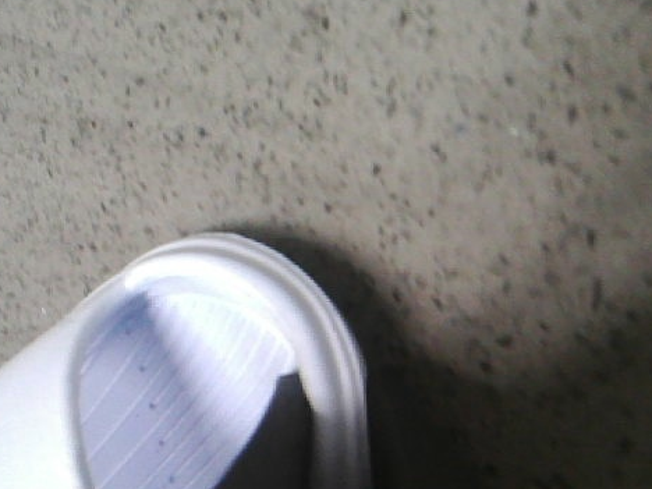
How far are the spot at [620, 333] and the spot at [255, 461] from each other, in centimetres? Roughly 5.8 cm in a straight line.
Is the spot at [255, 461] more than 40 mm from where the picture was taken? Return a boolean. True
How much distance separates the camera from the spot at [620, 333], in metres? Depth: 0.103 m.
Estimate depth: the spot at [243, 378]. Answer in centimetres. That's 14.1 cm.
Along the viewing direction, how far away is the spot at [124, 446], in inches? Estimated at 6.0 in.
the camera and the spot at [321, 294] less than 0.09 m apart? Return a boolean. False
